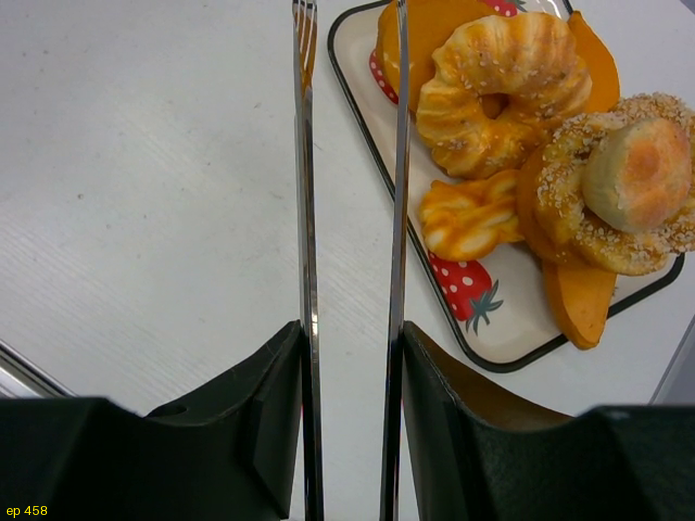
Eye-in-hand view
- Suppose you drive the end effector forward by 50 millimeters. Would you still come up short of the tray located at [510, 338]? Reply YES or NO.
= YES
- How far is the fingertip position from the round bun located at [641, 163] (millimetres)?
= 184
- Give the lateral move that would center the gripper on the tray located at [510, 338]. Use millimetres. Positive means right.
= +140
